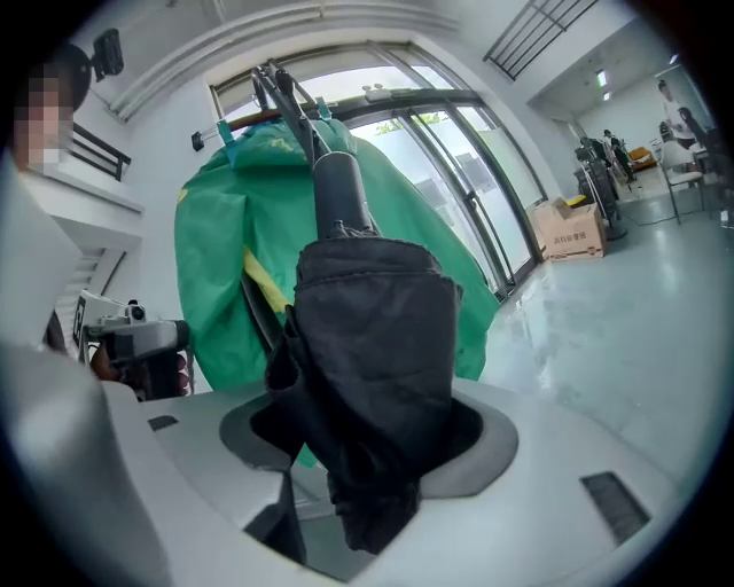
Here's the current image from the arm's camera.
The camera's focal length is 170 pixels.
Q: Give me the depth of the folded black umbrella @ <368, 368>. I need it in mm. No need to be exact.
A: 68 mm
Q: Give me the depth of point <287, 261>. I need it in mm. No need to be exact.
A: 237 mm
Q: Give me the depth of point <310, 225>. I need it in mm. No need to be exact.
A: 260 mm
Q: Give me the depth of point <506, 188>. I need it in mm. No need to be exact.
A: 1662 mm
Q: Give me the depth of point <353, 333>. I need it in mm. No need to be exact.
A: 70 mm
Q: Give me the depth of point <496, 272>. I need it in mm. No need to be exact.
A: 1647 mm
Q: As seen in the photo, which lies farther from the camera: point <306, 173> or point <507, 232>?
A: point <507, 232>
